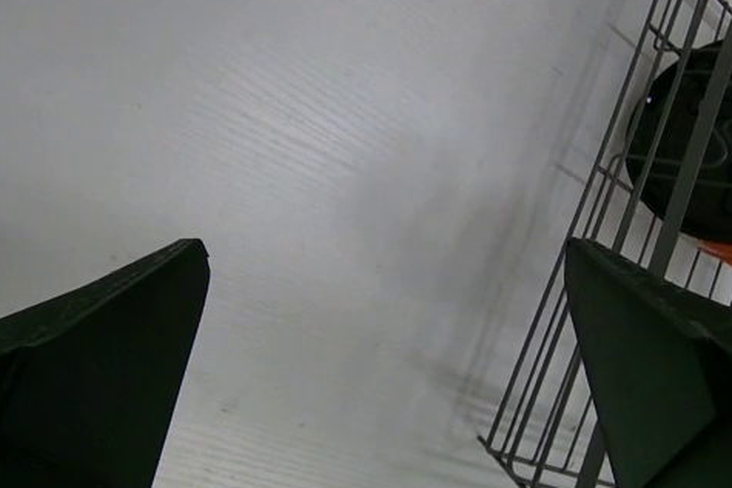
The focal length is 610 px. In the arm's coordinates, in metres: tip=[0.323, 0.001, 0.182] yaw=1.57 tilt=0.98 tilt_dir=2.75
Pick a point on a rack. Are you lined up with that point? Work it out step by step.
Rack: at (532, 442)
Where the gripper would land if it went straight down: (222, 214)
Error right in the image ≈ 0.205 m
Error up in the image ≈ -0.164 m
Image right, in the arm's axes = (cos(yaw), sin(yaw)) = (cos(1.57), sin(1.57)) = (0.001, 1.000)
Image up, in the arm's axes = (-sin(yaw), cos(yaw)) = (-1.000, 0.001)
Move = error right · image right + error up · image up = 0.205 · (0.001, 1.000) + (-0.164) · (-1.000, 0.001) = (0.164, 0.205) m
Goal = tip + move = (0.323, 0.001) + (0.164, 0.205) = (0.487, 0.206) m
Length of the move = √(0.164² + 0.205²) = 0.263 m
Lined up (within 0.02 m)? 0.263 ≥ 0.02, so no
